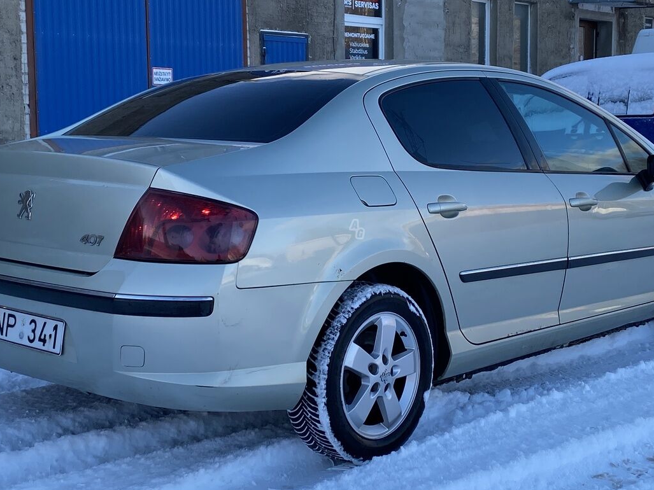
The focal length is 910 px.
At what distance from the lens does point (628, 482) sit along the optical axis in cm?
312

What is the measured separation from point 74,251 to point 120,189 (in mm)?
263

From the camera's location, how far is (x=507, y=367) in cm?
461

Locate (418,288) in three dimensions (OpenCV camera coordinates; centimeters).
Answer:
(36, 17, 361)

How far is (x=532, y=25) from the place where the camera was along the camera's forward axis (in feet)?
58.6

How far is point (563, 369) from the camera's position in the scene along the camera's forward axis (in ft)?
14.9

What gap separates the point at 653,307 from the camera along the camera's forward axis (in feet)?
15.7

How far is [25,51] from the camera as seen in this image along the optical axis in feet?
34.6

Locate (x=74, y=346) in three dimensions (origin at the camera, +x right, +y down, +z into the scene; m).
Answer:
(-0.83, 0.33, 3.03)

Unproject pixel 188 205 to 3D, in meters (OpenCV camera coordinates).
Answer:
(-0.44, -0.13, 2.92)

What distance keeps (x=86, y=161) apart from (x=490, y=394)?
2089 mm

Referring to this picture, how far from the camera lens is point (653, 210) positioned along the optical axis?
183 inches

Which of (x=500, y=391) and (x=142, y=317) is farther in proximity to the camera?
(x=500, y=391)

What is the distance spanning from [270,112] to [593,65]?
8.95 m

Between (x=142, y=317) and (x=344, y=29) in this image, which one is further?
(x=344, y=29)

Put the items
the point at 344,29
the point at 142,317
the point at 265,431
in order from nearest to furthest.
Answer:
the point at 142,317, the point at 265,431, the point at 344,29

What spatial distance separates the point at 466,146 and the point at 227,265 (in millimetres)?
1394

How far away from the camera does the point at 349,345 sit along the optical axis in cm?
326

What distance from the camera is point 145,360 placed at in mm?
2926

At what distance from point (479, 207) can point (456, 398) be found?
36.2 inches

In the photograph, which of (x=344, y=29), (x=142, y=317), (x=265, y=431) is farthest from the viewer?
(x=344, y=29)

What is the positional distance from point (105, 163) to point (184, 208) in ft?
1.22

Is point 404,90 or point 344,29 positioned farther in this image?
point 344,29
